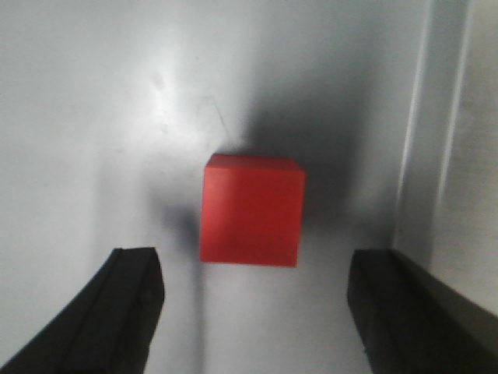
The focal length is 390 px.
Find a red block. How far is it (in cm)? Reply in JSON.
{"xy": [253, 194], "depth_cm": 13.5}
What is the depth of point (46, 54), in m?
0.16
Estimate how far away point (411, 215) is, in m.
0.17
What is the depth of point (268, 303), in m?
0.18
